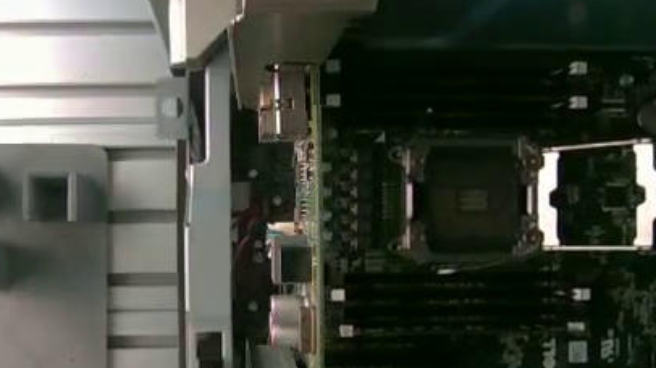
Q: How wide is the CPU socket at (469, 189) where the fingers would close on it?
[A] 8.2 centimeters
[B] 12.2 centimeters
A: [A] 8.2 centimeters
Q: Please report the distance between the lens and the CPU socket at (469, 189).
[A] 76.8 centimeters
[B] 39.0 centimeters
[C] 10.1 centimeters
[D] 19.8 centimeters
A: [B] 39.0 centimeters
